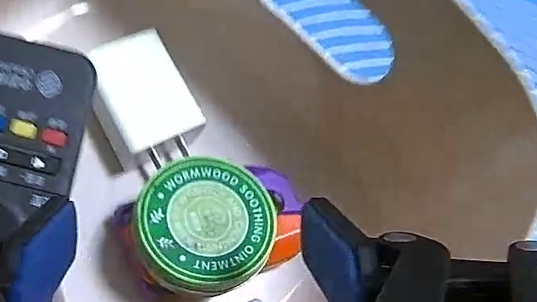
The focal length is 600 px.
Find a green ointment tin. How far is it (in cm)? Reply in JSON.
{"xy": [205, 222], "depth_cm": 19.6}
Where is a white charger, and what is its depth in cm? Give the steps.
Pixel: (144, 103)
Opposite edges: (100, 124), (183, 79)
Apparent span = sqrt((183 - 100)^2 + (124 - 79)^2) = 94 px
Real span ≈ 3.8 cm
Depth = focal length * real span / apparent span = 600 * 3.8 / 94 = 24.3 cm
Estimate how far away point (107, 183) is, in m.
0.241
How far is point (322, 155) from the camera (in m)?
0.241
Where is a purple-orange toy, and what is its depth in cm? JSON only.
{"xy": [281, 231], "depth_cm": 21.6}
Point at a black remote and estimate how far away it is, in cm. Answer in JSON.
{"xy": [9, 136], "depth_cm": 18.7}
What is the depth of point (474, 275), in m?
0.084
